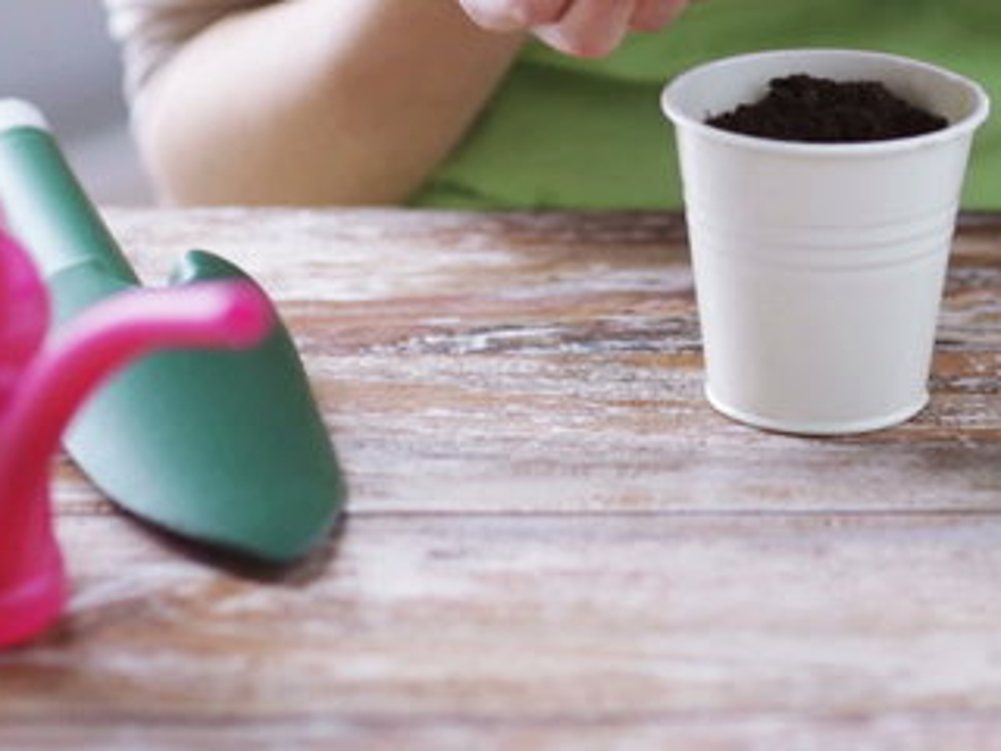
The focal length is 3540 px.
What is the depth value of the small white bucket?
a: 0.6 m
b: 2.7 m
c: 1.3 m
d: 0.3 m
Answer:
c: 1.3 m
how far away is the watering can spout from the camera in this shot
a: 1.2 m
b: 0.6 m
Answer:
a: 1.2 m
